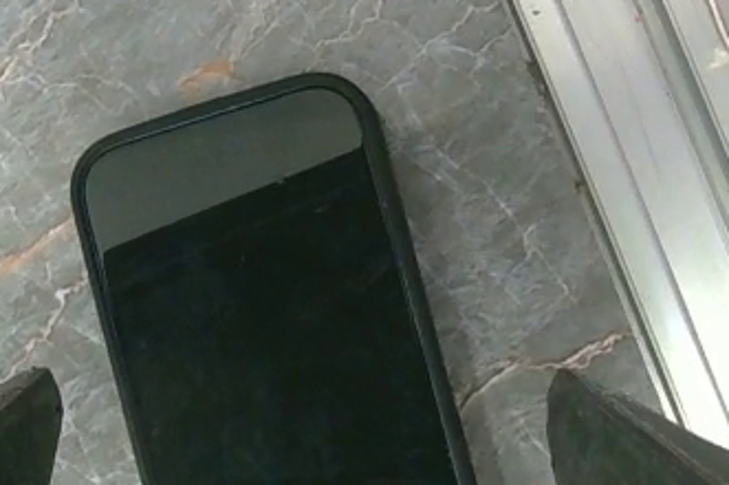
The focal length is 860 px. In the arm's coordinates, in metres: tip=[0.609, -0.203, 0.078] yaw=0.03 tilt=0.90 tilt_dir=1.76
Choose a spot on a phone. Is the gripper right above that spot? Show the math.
Phone: at (300, 446)
Spot straight below the gripper: (344, 366)
Error right in the image ≈ -0.011 m
Error up in the image ≈ -0.018 m
Image right, in the arm's axes = (cos(yaw), sin(yaw)) = (cos(0.03), sin(0.03)) = (1.000, 0.030)
Image up, in the arm's axes = (-sin(yaw), cos(yaw)) = (-0.030, 1.000)
Move = error right * image right + error up * image up = -0.011 * (1.000, 0.030) + (-0.018) * (-0.030, 1.000) = (-0.010, -0.018) m
Target = tip + move = (0.609, -0.203) + (-0.010, -0.018) = (0.599, -0.221) m
Length of the move = sqrt((-0.010)^2 + (-0.018)^2) = 0.021 m
Lined up (within 0.02 m)? 0.021 >= 0.02, so no
